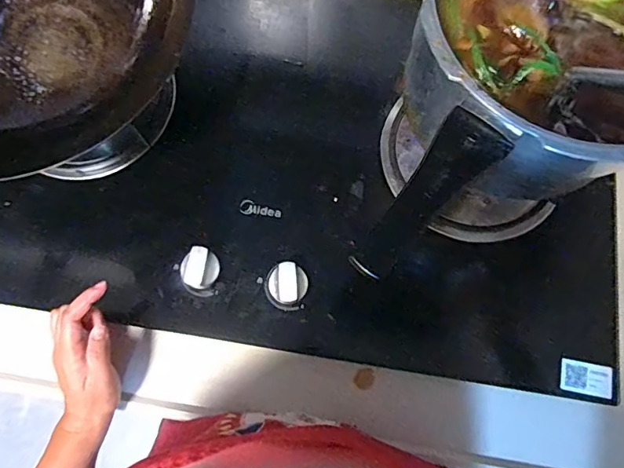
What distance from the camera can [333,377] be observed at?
48.9cm

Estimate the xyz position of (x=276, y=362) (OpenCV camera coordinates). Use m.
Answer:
(-0.036, 0.128, 0.487)

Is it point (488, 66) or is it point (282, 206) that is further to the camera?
point (282, 206)

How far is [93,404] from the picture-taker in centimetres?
41.5

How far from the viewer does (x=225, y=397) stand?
479mm

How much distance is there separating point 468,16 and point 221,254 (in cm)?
31.9

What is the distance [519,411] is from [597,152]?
277mm

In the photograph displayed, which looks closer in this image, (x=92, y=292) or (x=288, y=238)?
(x=92, y=292)

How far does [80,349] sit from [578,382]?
463 millimetres

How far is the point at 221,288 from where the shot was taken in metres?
0.498

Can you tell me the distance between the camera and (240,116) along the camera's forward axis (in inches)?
20.94

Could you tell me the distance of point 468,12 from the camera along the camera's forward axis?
1.226 ft

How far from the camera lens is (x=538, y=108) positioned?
0.365 metres

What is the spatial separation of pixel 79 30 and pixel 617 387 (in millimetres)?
653

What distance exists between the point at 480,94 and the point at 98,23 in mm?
405

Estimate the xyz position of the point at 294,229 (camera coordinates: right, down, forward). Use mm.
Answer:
(-19, -5, 516)

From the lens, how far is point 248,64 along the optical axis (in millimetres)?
547

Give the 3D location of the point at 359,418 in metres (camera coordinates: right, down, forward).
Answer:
(0.046, 0.181, 0.481)

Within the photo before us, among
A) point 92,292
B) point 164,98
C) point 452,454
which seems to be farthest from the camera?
point 164,98

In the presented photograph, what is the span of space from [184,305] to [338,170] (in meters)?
0.216

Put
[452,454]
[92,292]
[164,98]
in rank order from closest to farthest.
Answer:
1. [92,292]
2. [452,454]
3. [164,98]

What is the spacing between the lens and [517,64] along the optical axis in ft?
1.202

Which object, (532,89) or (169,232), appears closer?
(532,89)
